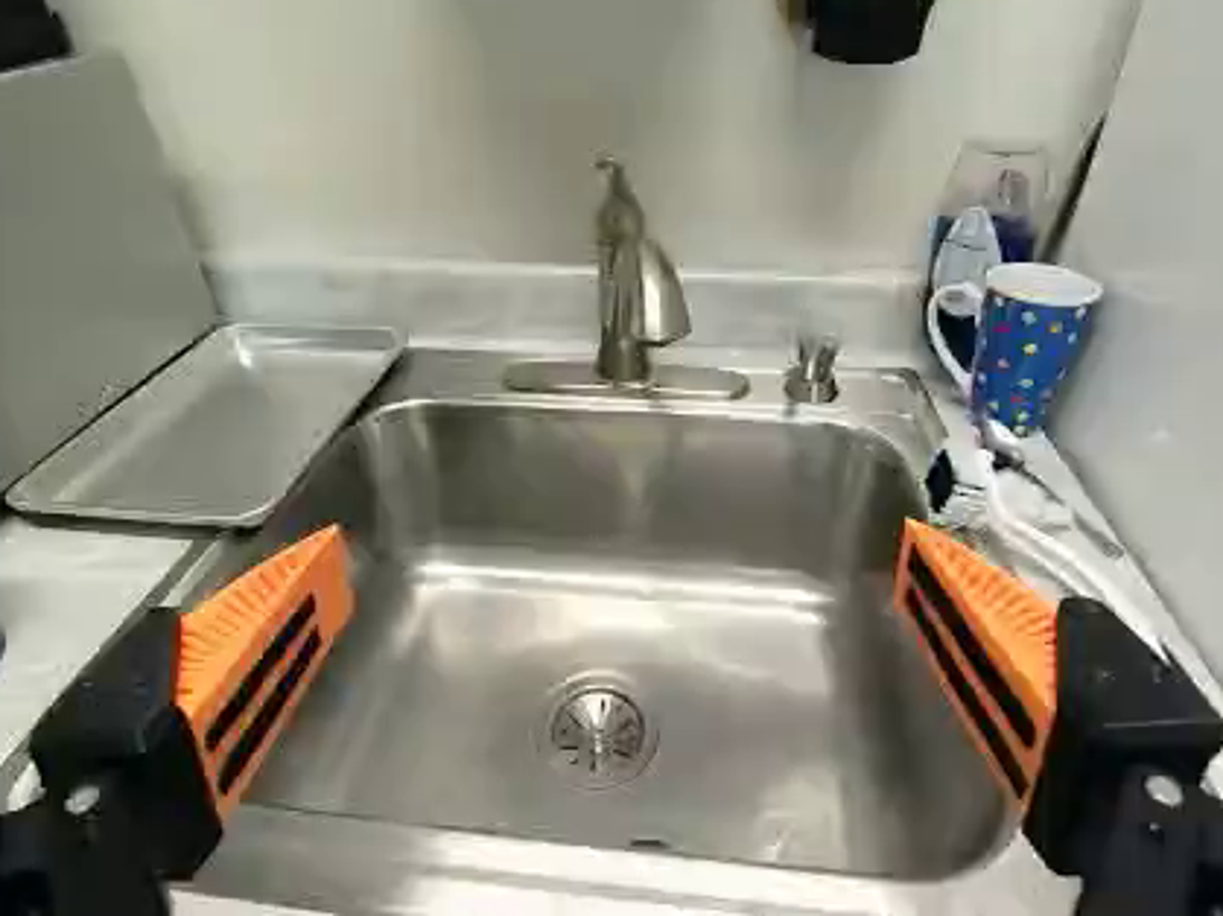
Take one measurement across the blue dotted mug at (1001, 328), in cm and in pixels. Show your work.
Real size ≈ 13.0 cm
Edges: (969, 399), (1032, 264)
Size in pixels = sqrt((1032 - 969)^2 + (399 - 264)^2) = 149 px
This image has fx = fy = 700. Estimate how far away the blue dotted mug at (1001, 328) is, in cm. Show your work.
Distance = focal length * real size / size in pixels = 700 * 13.0 / 149 = 61.1 cm
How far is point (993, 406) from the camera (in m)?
0.635
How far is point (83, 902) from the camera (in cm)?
9.0
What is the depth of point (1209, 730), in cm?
10.8
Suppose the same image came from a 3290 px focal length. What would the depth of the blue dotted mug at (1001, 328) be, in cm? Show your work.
Distance = focal length * real size / size in pixels = 3290 * 13.0 / 149 = 287.0 cm
